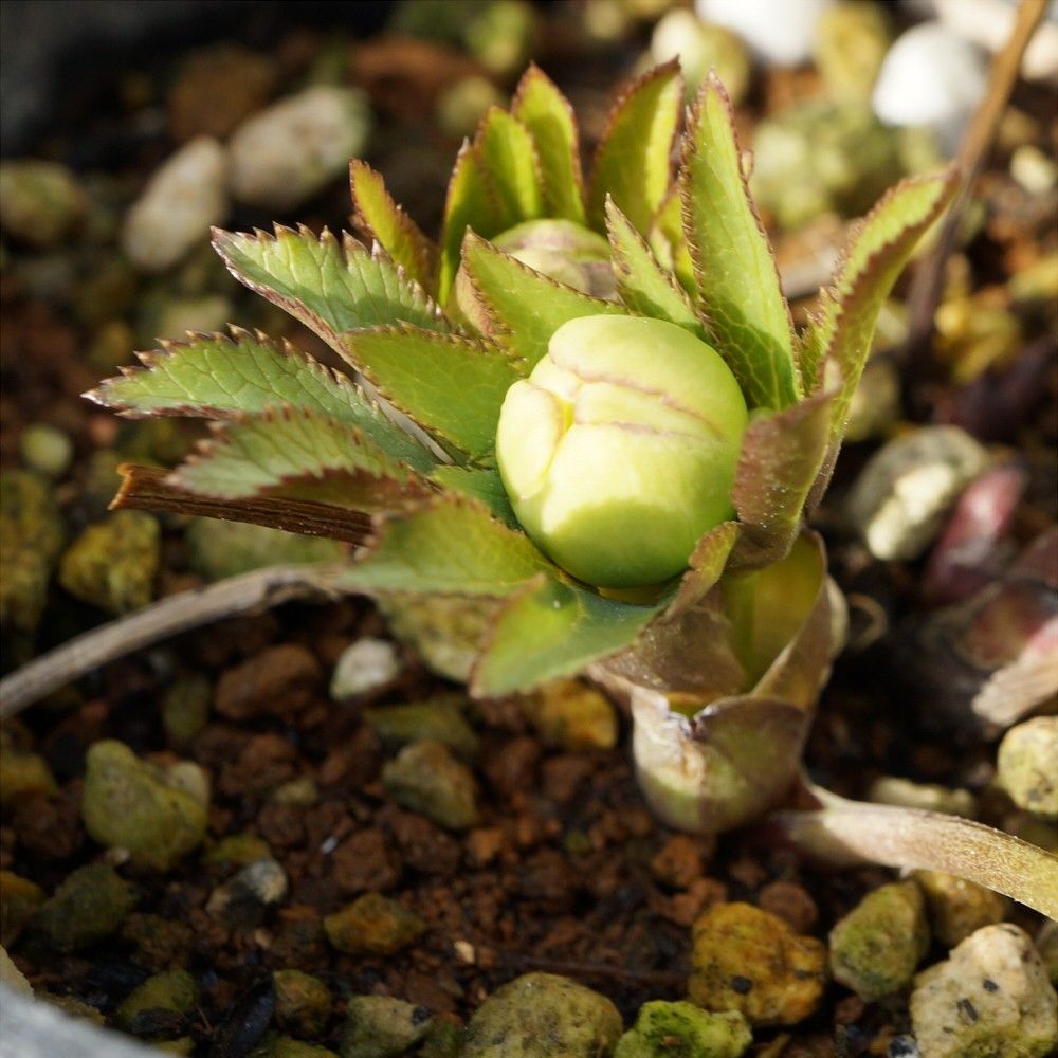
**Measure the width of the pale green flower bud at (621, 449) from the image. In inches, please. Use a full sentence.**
The span of the pale green flower bud at (621, 449) from edge to edge is 0.6 inches.

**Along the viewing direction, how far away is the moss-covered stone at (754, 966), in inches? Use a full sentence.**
From where the picture was taken, the moss-covered stone at (754, 966) is about 5.3 inches away.

